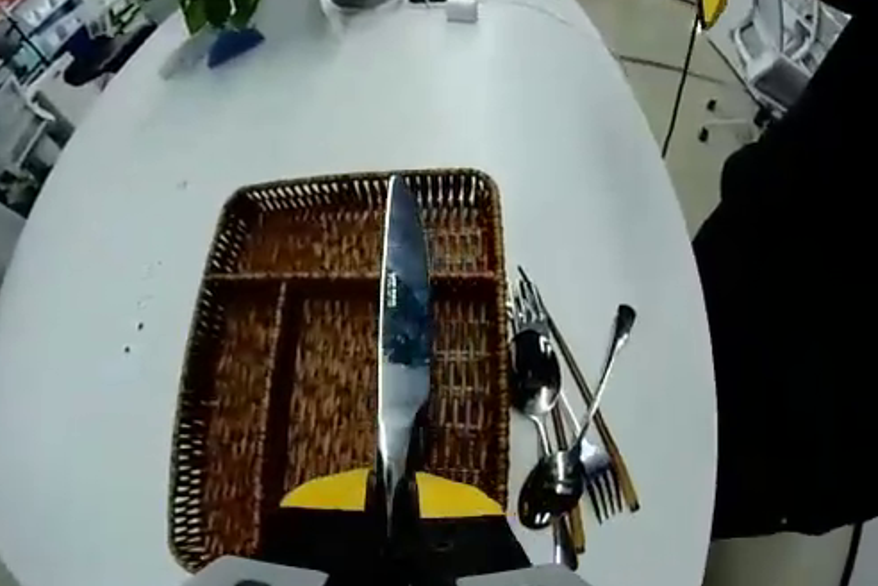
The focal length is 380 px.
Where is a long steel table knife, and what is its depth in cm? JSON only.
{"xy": [404, 343], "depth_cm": 12.6}
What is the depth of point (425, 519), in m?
0.077
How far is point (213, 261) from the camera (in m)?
0.321
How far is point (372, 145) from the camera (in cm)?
40.5
